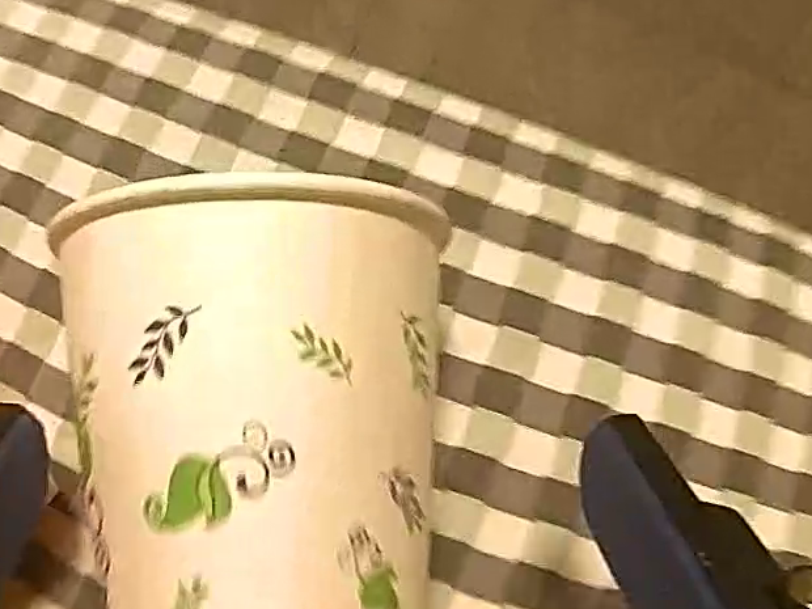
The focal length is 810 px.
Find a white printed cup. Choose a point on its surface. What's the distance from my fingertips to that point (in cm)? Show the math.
Where the fingertips would meet: at (321, 424), depth: about 12.9 cm
White printed cup: at (254, 335), depth: about 11.0 cm
Ahead = object depth - fingertip depth = 11.0 - 12.9 = -1.9 cm
Right of the fingertips: about -0.9 cm
Down from the fingertips: about -1.8 cm
Straight-line distance = sqrt(ahead^2 + right^2 + down^2) = sqrt((-1.9)^2 + (-0.9)^2 + (-1.8)^2) = 2.8 cm
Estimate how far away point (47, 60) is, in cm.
20.8
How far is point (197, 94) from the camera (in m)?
0.202
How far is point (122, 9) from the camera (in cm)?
21.5
